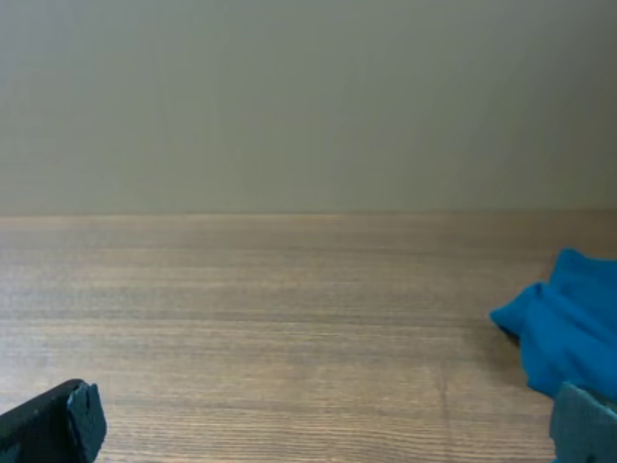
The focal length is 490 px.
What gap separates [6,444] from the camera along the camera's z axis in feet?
0.23

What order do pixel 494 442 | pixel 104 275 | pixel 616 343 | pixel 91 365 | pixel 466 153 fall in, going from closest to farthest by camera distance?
pixel 494 442
pixel 616 343
pixel 91 365
pixel 104 275
pixel 466 153

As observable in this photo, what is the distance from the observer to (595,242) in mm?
523

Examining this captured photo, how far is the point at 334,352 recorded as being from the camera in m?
0.39

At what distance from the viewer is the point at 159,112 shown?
23.03 inches

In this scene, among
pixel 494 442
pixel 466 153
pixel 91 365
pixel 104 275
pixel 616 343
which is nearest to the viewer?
pixel 494 442

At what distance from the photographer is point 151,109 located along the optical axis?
0.58m

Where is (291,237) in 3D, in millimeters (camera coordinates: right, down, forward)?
(-18, 7, 569)

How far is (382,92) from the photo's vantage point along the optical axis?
1.808ft

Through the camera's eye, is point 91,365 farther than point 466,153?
No

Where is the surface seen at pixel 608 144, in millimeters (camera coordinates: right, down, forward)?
(353, -103, 557)

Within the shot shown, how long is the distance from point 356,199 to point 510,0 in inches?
10.95

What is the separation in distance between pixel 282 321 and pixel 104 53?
37.2 cm

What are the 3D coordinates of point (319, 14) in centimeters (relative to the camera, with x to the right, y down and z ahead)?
(1.2, -23.1, 51.7)

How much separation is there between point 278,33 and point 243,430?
0.40 m

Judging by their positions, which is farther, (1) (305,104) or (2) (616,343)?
(1) (305,104)

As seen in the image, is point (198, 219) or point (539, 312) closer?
point (539, 312)

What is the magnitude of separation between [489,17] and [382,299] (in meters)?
0.32

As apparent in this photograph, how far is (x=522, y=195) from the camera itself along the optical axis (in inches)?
23.51

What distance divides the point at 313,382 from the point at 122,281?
0.24 meters

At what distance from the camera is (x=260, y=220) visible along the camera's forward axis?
0.61m

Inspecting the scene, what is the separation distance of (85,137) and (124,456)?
0.42m

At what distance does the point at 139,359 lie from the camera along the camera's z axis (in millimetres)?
392
